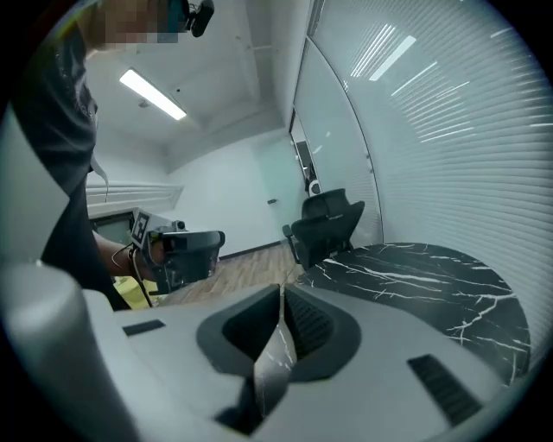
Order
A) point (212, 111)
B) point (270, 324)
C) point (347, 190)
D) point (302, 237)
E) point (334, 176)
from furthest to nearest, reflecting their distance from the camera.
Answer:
point (212, 111) → point (334, 176) → point (347, 190) → point (302, 237) → point (270, 324)

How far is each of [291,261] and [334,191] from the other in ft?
4.888

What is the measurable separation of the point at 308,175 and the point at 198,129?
2.843 metres

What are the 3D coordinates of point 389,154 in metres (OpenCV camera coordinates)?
(0.585, -0.342, 0.527)

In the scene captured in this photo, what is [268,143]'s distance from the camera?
8.409 ft

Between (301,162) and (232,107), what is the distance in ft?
7.181

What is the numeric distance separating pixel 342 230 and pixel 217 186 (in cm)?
258.7

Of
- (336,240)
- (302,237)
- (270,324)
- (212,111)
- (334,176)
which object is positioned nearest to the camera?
(270,324)

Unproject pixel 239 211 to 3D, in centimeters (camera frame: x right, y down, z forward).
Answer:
(-82.3, -15.0, 265.5)

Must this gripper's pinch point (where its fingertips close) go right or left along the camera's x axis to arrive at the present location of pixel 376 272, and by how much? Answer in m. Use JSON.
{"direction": "right", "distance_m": 0.369}

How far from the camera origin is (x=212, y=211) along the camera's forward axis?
8.626ft

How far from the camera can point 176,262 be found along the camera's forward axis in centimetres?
18.0

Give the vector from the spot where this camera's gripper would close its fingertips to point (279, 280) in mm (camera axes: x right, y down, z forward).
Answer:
(12, 741, 1492)

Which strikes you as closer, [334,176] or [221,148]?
[334,176]

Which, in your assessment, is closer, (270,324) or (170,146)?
(270,324)

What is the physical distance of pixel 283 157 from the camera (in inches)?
102.62

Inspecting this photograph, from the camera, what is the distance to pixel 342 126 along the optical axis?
2.701 feet

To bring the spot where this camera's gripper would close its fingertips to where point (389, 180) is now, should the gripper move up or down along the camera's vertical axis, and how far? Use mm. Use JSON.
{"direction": "up", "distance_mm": 270}

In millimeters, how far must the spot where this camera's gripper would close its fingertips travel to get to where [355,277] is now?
459

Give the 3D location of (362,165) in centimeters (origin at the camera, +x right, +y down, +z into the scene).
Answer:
(58.3, -37.7, 78.3)

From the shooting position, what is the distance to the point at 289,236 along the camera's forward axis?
118.8 centimetres

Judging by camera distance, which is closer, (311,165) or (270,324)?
(270,324)

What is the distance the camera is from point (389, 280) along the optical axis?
335 millimetres

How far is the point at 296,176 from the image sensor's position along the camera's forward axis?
104.55 inches

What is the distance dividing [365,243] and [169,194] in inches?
148.61

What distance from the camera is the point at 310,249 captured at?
98.1cm

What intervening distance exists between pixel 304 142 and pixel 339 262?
2735 millimetres
